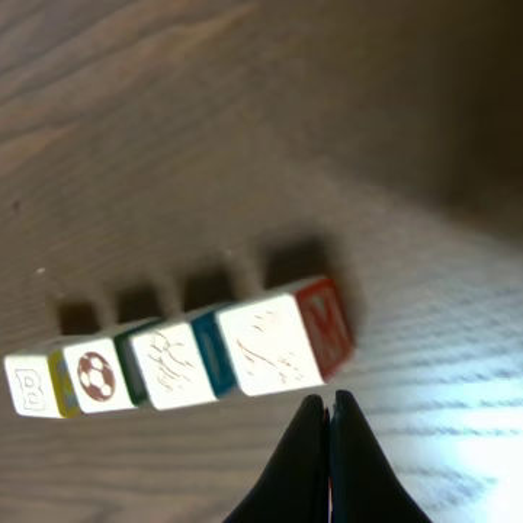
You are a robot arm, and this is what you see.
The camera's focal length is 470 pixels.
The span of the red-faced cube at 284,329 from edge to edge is 41 mm.
